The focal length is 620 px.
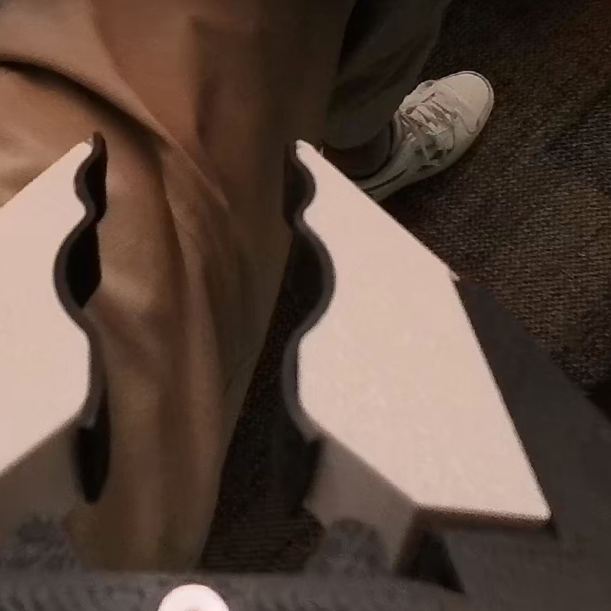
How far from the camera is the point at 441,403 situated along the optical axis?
0.080 meters

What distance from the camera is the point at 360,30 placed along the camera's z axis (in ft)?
1.220

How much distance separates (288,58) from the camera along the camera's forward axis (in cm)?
22.3

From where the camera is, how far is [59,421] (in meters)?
0.070

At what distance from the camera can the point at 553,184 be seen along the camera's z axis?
84.0 centimetres

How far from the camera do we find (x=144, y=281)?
0.161 meters

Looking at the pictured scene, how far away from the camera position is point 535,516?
0.071 metres
